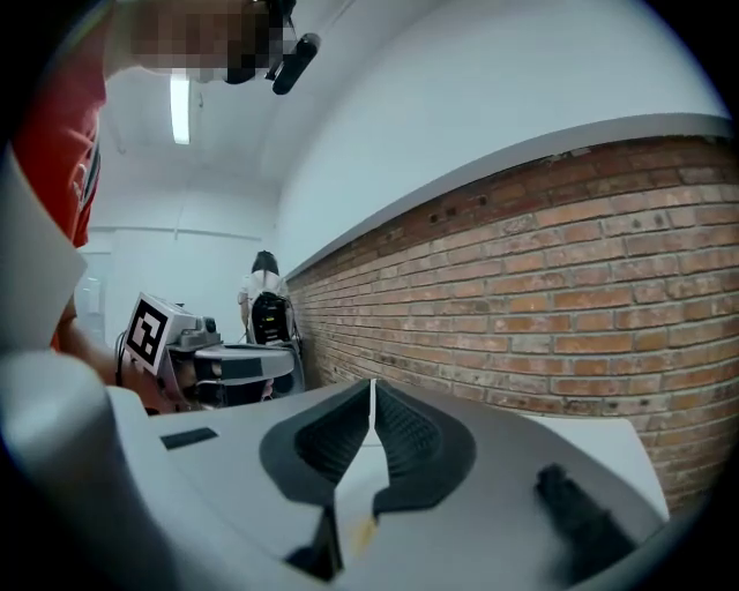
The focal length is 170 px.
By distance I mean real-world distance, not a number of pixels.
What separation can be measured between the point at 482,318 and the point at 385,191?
0.61 m

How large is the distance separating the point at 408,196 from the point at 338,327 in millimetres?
913

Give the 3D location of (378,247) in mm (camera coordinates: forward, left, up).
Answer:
(906, -26, 258)

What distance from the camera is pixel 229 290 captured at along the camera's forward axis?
2.02 meters

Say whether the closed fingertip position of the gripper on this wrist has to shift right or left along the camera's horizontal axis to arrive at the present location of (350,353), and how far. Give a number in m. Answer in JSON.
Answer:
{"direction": "left", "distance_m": 0.137}

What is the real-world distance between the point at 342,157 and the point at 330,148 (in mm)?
338

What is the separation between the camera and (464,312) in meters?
0.56

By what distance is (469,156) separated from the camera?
39.7 cm

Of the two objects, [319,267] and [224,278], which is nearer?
[319,267]

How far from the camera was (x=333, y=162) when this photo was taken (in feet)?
3.50

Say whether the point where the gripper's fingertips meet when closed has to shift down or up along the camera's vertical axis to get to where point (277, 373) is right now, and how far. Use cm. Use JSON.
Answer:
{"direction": "down", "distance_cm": 2.7}

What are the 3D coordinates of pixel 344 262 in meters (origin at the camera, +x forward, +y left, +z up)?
(1.158, 0.193, 0.226)

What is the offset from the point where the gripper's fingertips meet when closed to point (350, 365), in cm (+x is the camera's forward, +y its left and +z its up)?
(96.0, 13.9, -39.1)

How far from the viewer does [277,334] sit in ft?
4.09

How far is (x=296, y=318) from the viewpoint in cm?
195.3

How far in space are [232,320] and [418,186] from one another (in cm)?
265.4

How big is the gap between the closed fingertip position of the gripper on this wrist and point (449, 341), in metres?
0.58

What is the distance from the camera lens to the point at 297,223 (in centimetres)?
158.9

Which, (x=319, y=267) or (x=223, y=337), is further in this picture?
(x=223, y=337)

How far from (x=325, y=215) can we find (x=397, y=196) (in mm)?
655

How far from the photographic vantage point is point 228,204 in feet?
6.59

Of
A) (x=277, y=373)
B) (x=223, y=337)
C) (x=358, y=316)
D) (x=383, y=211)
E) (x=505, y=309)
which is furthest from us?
(x=223, y=337)

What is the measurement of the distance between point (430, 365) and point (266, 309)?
1163 mm

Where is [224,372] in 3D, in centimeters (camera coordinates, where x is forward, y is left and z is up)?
(12.9, 14.2, -7.3)

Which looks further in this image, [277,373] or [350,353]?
[350,353]

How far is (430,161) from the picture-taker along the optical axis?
0.50 metres

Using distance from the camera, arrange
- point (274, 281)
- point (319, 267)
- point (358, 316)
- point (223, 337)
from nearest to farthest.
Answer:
point (358, 316)
point (274, 281)
point (319, 267)
point (223, 337)
